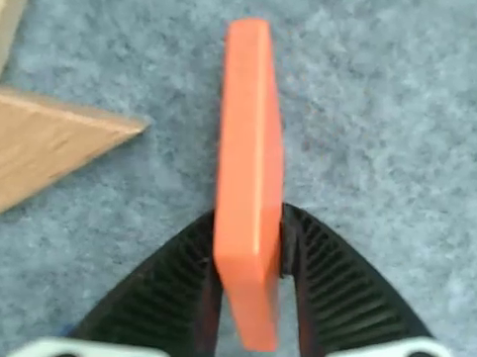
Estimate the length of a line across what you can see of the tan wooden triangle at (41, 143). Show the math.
Physical span ≈ 2.9 cm
Opposite edges: (9, 88), (61, 177)
Apparent span = √((61 − 9)² + (177 − 88)²) = 103 px
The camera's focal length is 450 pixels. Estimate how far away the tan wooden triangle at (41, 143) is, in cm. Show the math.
Depth = focal length × physical span ÷ apparent span = 450 × 2.9 ÷ 103 = 12.7 cm
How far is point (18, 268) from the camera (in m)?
0.142
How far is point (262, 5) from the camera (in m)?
0.128
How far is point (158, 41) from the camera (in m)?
0.129
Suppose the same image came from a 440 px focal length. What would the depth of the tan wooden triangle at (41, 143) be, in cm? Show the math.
Depth = focal length × physical span ÷ apparent span = 440 × 2.9 ÷ 103 = 12.4 cm
